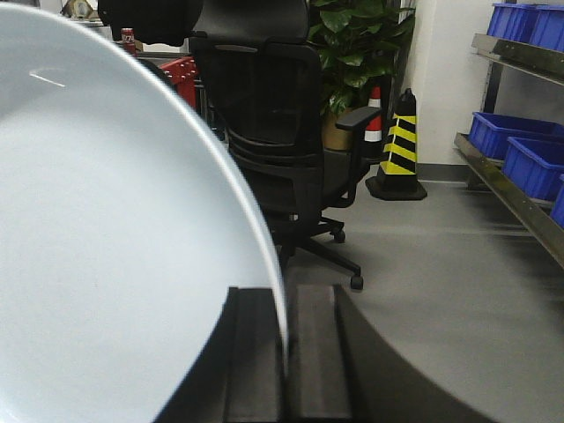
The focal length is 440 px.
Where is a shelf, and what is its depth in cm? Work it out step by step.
Pixel: (515, 207)
Edges: (505, 206), (521, 191)
Apparent span = √((521 - 505)² + (206 - 191)²) = 22 px
Actual span ≈ 9.4 cm
Distance from the camera = focal length × actual span / apparent span = 440 × 9.4 / 22 = 188.0 cm
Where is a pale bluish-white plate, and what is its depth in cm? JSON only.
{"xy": [107, 239], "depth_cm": 16.6}
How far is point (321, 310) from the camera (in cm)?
9.7
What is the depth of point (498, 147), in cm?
212.5
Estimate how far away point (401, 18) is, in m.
2.976
